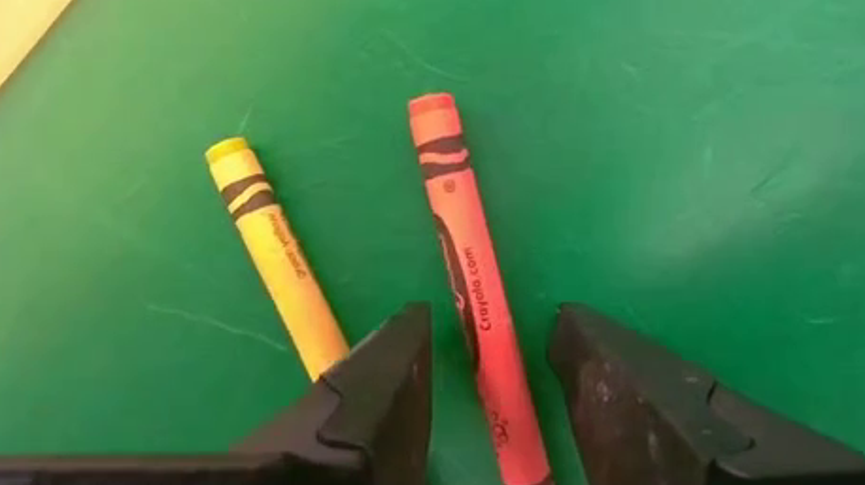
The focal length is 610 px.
> If you scanned the image starting at its right edge, which would you reach last, the yellow crayon seen at <261, 217> or the red crayon seen at <450, 178>?
the yellow crayon
> Moving from the yellow crayon seen at <261, 217> to the red crayon seen at <450, 178>, does the horizontal pixel coordinate increase?
yes
